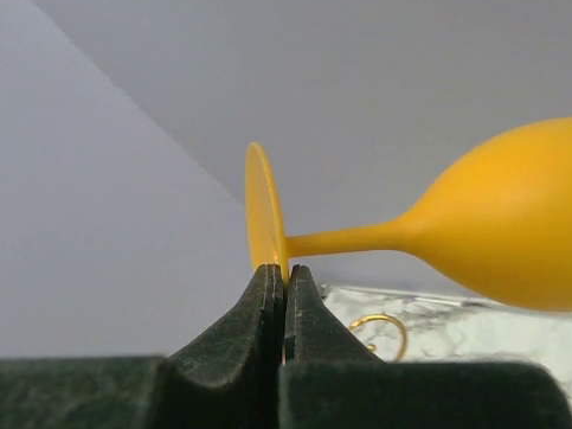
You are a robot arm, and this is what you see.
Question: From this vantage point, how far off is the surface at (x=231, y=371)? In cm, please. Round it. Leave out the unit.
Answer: 7

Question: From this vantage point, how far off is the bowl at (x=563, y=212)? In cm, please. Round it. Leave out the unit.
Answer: 15

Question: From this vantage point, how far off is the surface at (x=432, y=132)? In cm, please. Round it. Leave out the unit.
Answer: 47

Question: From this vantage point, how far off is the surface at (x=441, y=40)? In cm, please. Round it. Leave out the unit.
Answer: 39

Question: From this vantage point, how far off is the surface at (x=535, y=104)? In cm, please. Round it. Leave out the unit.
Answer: 39

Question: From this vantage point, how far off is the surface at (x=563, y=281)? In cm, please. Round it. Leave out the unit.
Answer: 15

